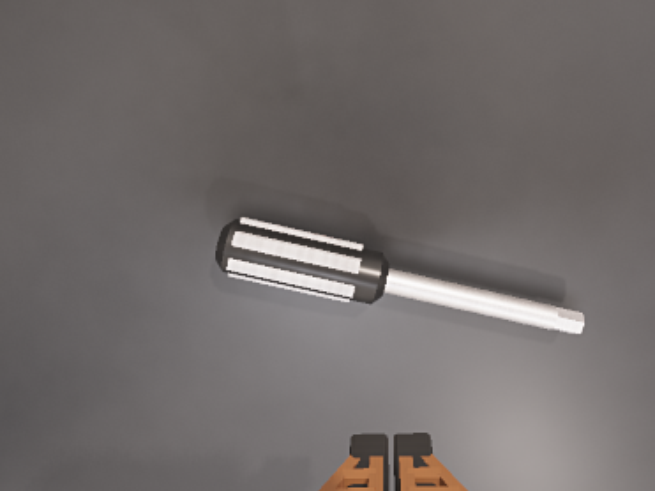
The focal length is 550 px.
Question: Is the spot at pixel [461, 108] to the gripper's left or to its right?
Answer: right

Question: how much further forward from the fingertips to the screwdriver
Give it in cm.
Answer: 6.5 cm

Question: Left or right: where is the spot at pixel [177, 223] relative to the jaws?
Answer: left

